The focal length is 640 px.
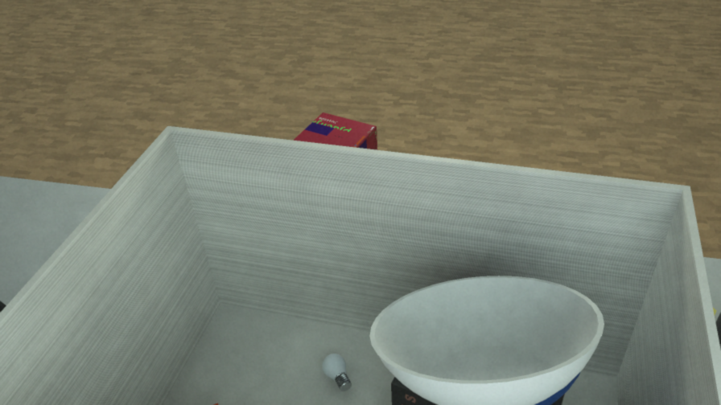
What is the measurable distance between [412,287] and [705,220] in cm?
139.0

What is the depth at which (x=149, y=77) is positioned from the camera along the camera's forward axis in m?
2.428

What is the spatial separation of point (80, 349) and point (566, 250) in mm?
366

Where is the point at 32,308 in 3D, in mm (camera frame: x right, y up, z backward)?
(-205, -66, -397)

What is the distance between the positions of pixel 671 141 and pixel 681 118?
14.2cm

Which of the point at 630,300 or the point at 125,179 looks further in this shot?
the point at 630,300

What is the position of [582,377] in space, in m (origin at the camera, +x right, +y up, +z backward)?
(0.200, -0.158, -0.573)

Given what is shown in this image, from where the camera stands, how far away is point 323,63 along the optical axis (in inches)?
96.21

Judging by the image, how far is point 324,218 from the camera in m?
0.541

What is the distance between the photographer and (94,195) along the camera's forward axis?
0.821m

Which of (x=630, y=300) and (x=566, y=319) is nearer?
(x=566, y=319)

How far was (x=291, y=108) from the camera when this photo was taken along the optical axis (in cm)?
220.2

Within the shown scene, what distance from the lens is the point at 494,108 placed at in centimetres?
213.4

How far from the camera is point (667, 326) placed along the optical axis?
1.389 ft

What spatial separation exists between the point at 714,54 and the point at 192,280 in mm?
2354

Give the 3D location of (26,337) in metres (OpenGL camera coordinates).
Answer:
(-0.208, -0.084, -0.395)

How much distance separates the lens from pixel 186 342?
1.967 ft

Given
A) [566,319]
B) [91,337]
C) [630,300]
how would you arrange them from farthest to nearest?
1. [630,300]
2. [91,337]
3. [566,319]

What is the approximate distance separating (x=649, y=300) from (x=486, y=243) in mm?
129

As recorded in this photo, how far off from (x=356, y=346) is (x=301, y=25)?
90.59 inches

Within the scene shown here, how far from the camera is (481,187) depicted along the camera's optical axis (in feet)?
1.562

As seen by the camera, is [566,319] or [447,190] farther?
[447,190]

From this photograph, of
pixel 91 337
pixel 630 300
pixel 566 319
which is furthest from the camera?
pixel 630 300
